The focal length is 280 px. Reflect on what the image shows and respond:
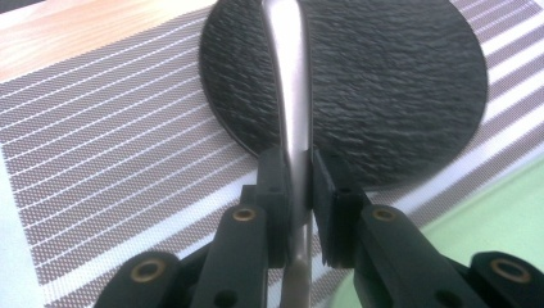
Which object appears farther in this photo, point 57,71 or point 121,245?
point 57,71

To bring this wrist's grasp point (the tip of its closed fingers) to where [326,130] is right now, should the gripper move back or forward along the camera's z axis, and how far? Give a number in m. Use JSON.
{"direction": "forward", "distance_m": 0.074}

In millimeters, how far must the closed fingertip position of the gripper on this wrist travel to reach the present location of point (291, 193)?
19

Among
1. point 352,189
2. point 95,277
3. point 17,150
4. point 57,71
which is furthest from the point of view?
point 57,71

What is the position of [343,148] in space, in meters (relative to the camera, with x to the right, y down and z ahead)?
(0.047, -0.004, 0.184)

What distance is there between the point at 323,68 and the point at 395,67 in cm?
5.6

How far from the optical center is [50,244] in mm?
167

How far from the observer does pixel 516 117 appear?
8.43 inches

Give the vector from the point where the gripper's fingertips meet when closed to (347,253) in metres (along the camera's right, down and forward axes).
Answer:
(0.012, 0.021, -0.035)

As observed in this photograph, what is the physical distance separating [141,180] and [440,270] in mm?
177

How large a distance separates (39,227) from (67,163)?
42 millimetres

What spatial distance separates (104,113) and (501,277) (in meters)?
0.227

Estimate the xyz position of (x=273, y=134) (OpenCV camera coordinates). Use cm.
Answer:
(0.1, -1.3, 18.1)

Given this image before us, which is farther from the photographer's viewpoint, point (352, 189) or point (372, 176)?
point (372, 176)

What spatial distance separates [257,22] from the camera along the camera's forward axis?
8.51 inches

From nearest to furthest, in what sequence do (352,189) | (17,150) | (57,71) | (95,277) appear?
(352,189), (95,277), (17,150), (57,71)

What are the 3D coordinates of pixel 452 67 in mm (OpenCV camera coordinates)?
(134, -65, 206)

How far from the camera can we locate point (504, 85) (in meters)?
0.224

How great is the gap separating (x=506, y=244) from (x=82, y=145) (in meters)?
0.287

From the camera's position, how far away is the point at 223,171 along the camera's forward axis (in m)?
0.189

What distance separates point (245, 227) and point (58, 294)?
0.161 metres

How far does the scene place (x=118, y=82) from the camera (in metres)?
0.209

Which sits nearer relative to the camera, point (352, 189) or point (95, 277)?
point (352, 189)

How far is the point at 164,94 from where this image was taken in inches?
8.18

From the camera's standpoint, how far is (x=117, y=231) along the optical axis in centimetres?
17.2

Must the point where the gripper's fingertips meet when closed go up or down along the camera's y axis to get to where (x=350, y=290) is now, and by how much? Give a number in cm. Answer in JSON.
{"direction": "down", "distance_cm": 7.2}

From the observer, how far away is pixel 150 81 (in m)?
0.211
